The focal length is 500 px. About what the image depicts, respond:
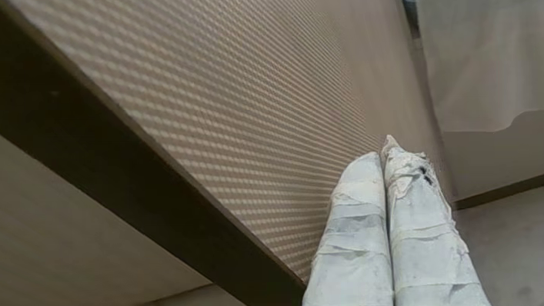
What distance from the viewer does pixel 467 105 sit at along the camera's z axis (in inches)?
25.59

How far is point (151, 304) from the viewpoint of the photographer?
1.084 meters

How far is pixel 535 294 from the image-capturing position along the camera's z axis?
73.1 centimetres

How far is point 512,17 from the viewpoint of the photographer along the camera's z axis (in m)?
0.556

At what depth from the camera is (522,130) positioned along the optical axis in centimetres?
69.8

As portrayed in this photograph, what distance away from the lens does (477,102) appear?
0.645 m

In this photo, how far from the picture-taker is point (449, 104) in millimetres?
647

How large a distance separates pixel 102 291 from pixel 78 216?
0.847ft

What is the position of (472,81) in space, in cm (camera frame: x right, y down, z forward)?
(26.0, -9.4, 61.9)

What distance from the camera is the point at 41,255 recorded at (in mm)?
857

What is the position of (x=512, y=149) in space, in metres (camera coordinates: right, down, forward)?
(0.378, -0.007, 0.732)

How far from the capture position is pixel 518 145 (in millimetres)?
726

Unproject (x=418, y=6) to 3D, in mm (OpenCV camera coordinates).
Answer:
(168, -167, 555)
